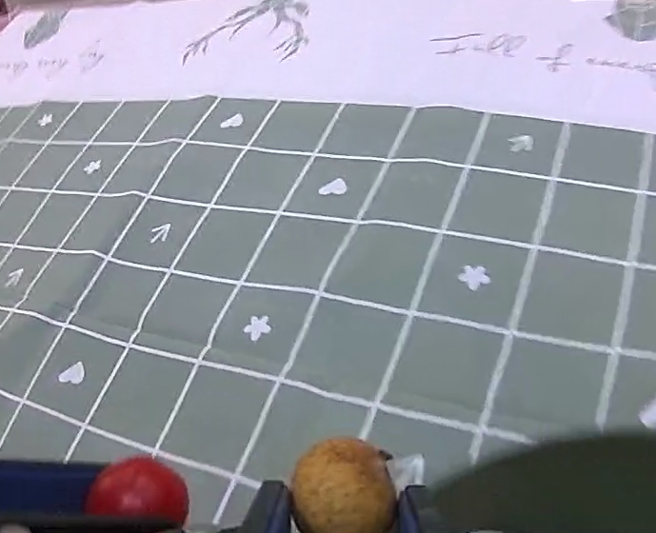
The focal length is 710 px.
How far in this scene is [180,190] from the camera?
0.426 m

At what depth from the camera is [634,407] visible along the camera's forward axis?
26.4 cm

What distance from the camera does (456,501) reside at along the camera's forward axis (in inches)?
7.53

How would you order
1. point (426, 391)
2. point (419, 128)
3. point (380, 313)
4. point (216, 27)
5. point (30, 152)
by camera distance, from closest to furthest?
point (426, 391) < point (380, 313) < point (419, 128) < point (30, 152) < point (216, 27)

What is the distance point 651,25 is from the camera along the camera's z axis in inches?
16.57

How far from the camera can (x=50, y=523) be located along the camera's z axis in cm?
14.0

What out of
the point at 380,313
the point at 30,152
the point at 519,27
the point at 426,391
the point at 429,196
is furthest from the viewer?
the point at 30,152

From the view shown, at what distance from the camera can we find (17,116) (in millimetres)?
565

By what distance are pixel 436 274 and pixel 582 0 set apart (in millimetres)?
261

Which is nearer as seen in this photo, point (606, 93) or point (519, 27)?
point (606, 93)

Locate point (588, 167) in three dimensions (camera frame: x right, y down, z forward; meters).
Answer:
(0.135, -0.053, 0.353)

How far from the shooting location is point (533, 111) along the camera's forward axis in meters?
0.392

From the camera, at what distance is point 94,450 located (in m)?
0.323

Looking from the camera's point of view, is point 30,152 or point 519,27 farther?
point 30,152

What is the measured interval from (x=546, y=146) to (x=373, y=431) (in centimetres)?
18.6

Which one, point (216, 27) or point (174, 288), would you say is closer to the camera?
point (174, 288)

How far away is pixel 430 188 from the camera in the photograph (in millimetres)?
371

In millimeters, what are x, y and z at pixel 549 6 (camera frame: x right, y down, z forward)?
(153, -185, 462)

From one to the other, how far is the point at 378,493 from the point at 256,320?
212 mm

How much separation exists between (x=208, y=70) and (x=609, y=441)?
1.373 ft

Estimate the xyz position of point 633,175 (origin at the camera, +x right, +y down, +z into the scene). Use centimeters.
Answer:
(15.6, -4.9, 34.3)

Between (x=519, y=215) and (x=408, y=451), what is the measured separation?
0.134 metres

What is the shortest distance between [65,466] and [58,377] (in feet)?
0.635
